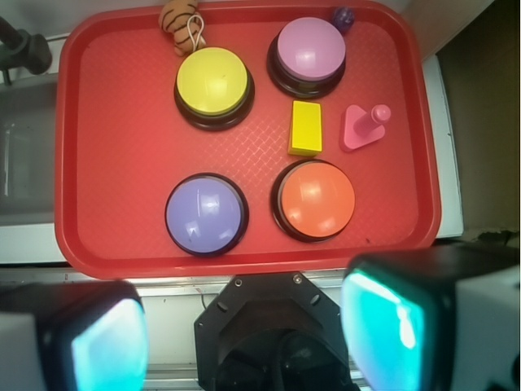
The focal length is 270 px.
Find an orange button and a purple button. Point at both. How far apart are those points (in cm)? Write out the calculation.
Orange button: pixel (314, 199), depth: about 25.1 cm
Purple button: pixel (206, 215), depth: about 24.6 cm
Difference across the image: about 10.1 cm
Depth difference = 25.1 - 24.6 = 0.5 cm
Distance = sqrt(difference across the image^2 + depth difference^2) = sqrt(10.1^2 + 0.5^2) = 10.1 cm
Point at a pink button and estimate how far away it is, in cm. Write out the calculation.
Location: (307, 55)
Opposite edges: (276, 49), (345, 49)
Size in pixels = 345 - 276 = 69 px
Real size: about 7.1 cm
Depth = focal length * real size / size in pixels = 270 * 7.1 / 69 = 27.8 cm
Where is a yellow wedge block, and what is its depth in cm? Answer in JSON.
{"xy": [305, 127], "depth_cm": 27.1}
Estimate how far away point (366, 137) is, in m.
0.28
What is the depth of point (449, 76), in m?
0.30
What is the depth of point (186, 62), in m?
0.26
